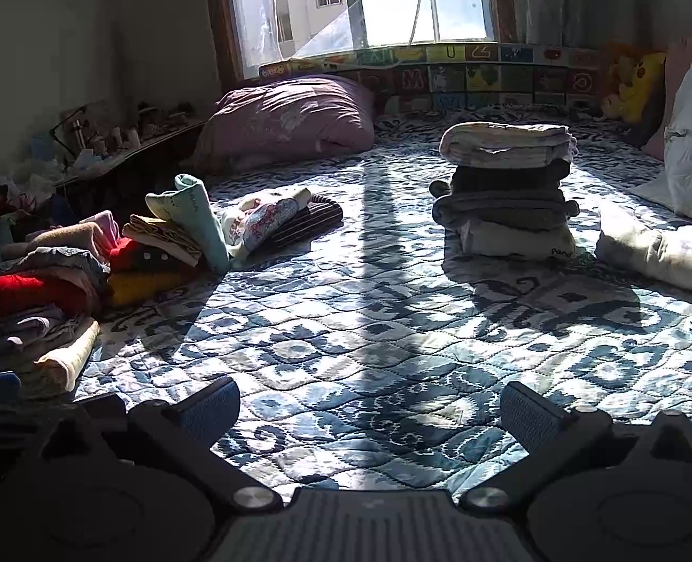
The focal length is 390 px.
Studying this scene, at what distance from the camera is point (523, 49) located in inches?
59.50

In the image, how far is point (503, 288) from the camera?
57.1 cm

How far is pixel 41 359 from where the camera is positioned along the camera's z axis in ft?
1.561

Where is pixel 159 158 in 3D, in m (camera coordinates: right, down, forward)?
(-0.903, -0.587, 1.709)

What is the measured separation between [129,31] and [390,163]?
6.377ft

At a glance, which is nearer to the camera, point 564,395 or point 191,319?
point 564,395

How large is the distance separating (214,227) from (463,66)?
1533 mm

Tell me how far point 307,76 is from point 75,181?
3.808 ft

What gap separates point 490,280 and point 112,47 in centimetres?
256.2

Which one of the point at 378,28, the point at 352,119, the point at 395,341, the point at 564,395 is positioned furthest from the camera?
the point at 378,28

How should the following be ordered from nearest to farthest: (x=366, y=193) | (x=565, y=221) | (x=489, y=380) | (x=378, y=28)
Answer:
(x=489, y=380)
(x=565, y=221)
(x=366, y=193)
(x=378, y=28)

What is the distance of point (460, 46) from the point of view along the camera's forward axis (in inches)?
62.33

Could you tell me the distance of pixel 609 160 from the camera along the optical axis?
1088mm

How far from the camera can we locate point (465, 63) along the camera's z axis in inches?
64.60

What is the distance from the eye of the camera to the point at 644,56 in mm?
1234

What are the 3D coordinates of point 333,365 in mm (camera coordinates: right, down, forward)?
(-16, 105, 490)

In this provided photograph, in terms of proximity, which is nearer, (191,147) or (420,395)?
(420,395)

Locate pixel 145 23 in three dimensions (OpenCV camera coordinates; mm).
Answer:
(-1216, -1528, 1781)

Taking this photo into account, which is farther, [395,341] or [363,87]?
[363,87]

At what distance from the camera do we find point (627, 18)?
126.8 centimetres

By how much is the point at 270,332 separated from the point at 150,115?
6.867 feet

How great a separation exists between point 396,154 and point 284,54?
3.184 ft

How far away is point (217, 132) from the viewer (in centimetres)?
144.8
